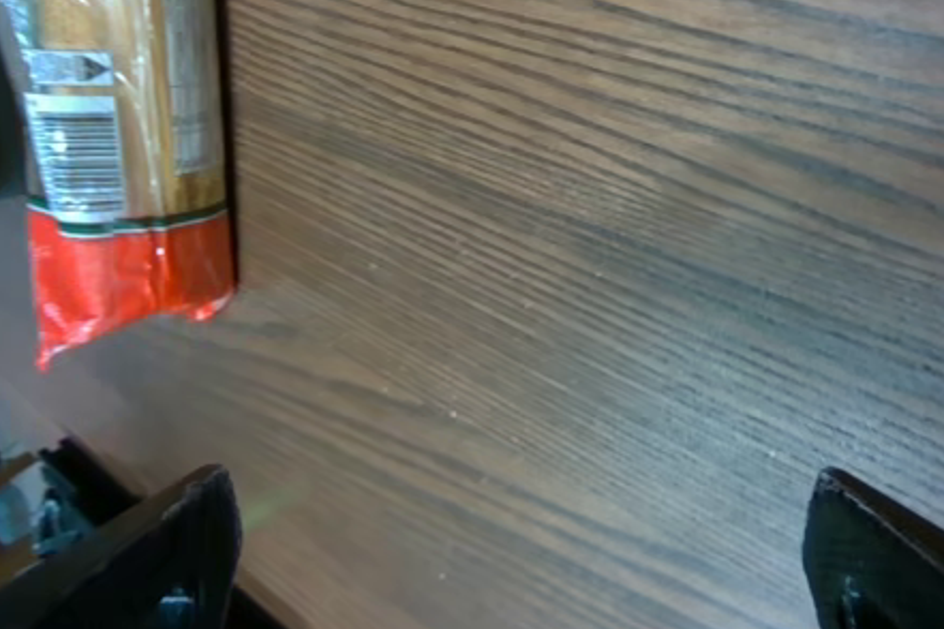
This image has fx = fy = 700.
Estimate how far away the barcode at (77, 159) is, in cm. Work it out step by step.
Physical span: about 4.4 cm
Edges: (70, 96), (84, 222)
Span in pixels = sqrt((84 - 70)^2 + (222 - 96)^2) = 127 px
Distance = focal length * physical span / span in pixels = 700 * 4.4 / 127 = 24.3 cm
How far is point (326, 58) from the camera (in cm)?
22.9
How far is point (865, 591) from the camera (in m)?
0.08
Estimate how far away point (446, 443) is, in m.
0.26
